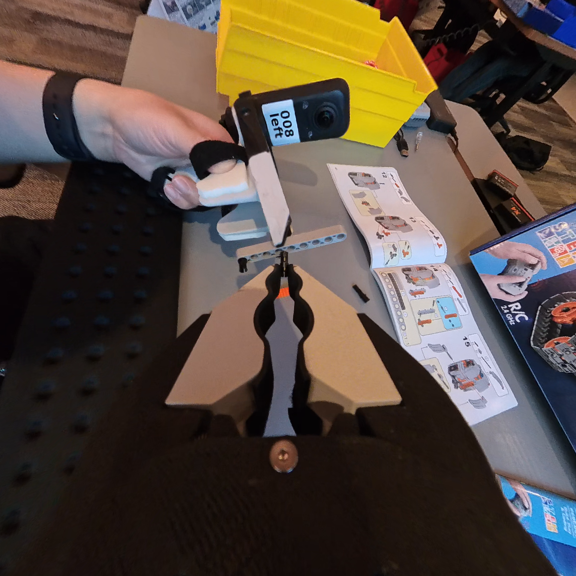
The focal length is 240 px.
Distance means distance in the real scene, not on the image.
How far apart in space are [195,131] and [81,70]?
180.1 centimetres

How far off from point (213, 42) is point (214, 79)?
110 mm

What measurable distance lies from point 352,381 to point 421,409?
18 millimetres

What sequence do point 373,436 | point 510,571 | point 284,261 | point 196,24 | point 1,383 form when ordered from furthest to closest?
point 196,24
point 1,383
point 284,261
point 373,436
point 510,571

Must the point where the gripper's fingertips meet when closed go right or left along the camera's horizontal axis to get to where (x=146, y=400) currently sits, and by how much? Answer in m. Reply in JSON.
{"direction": "left", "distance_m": 0.036}

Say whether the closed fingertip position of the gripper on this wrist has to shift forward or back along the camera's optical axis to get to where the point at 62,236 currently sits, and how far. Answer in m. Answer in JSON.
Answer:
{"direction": "forward", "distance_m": 0.044}

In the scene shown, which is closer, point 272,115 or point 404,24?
point 272,115

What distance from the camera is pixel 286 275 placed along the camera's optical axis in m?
0.142

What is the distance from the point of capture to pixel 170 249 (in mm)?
223

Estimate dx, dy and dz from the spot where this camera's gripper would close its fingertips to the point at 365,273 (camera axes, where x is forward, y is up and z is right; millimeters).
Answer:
(142, 5, 96)

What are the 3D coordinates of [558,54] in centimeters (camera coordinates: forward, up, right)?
(145.2, 140.5, 162.5)

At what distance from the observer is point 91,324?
17.7 centimetres

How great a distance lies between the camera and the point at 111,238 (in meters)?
0.207

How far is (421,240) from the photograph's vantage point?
32.2 cm

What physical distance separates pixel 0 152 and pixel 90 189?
0.081m

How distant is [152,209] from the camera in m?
0.231

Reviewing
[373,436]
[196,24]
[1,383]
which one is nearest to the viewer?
[373,436]

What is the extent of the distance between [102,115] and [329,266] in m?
0.246

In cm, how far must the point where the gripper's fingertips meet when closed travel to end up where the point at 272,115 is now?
17.1

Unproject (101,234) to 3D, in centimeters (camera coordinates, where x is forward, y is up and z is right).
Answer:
(20.7, 4.6, -15.9)

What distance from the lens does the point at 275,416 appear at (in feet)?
0.669

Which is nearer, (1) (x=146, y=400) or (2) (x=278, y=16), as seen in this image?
(1) (x=146, y=400)

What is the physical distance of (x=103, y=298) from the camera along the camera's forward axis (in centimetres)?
18.6

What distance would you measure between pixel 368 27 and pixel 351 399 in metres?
0.610

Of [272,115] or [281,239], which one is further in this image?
[272,115]

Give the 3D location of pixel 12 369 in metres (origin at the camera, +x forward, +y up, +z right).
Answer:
(0.155, -0.052, -0.177)

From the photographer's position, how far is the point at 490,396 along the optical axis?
26.6 cm
